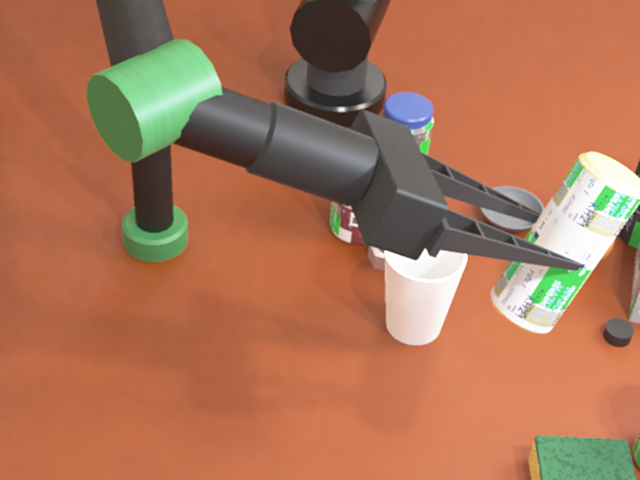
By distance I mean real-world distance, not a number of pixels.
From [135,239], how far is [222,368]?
0.649ft

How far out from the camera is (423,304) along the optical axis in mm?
1162

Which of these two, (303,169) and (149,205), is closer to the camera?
(303,169)

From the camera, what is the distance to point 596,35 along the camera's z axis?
1.71 meters

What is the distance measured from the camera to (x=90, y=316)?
1.22 metres

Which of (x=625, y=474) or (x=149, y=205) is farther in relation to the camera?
(x=149, y=205)

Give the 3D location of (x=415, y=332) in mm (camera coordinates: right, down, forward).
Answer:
(104, 101, 1201)

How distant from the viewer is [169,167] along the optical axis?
1226 millimetres

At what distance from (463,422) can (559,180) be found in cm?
43.6

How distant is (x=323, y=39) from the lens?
1417 millimetres

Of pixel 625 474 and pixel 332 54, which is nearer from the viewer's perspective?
pixel 625 474

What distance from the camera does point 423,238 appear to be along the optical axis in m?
0.71

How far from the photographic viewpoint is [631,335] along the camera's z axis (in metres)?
1.23

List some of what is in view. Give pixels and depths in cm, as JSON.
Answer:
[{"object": "cap", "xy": [618, 332], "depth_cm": 123.0}]

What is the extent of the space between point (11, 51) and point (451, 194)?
985mm

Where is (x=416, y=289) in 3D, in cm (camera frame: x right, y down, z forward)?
(10.0, 5.2, 114.4)

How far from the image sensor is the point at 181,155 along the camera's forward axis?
1.44m

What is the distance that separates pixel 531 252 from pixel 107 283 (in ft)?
2.10
